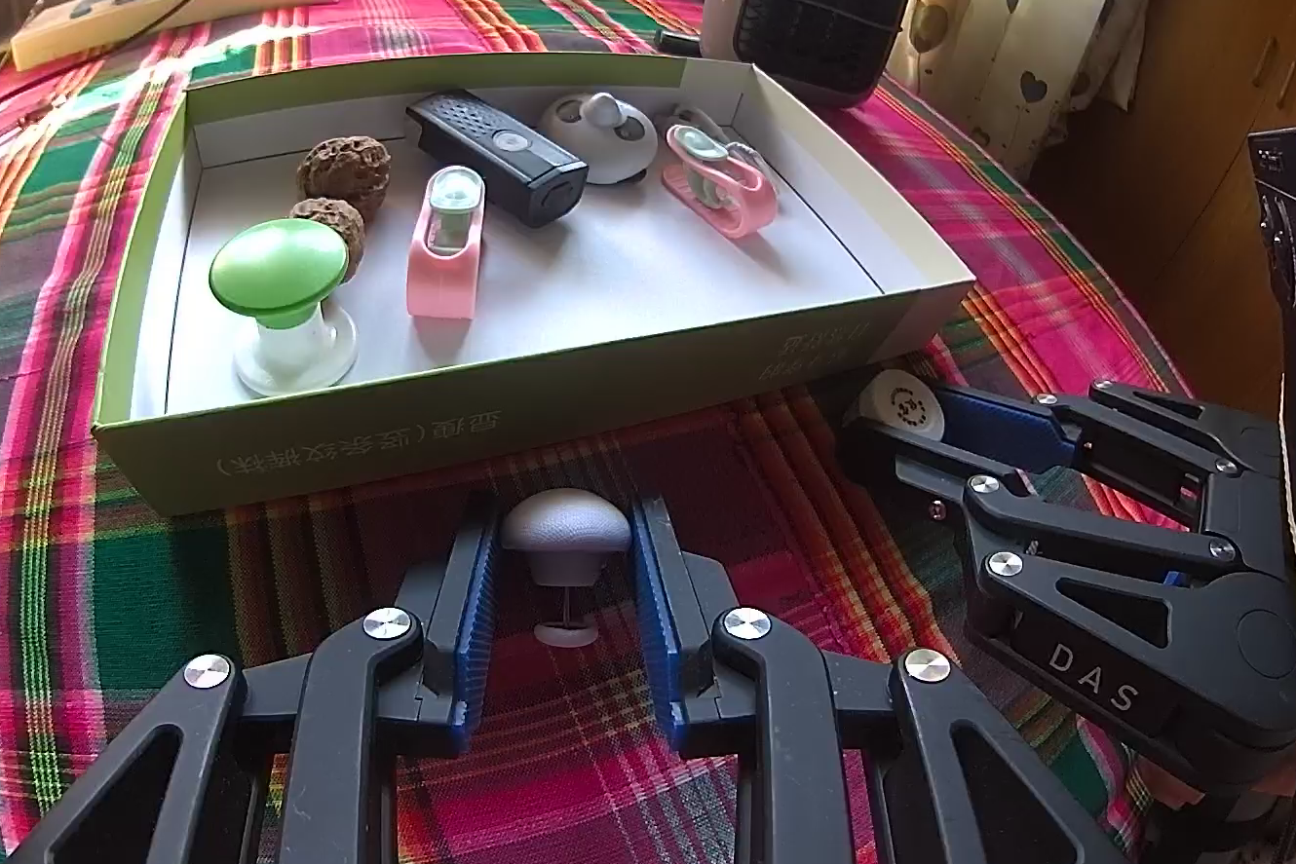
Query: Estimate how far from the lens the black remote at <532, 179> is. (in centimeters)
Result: 17.4 cm
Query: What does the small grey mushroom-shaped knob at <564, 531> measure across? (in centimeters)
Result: 1.9 cm
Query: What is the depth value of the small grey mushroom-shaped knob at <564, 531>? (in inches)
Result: 4.2 in
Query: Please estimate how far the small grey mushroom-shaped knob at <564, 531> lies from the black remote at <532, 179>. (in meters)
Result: 0.109 m
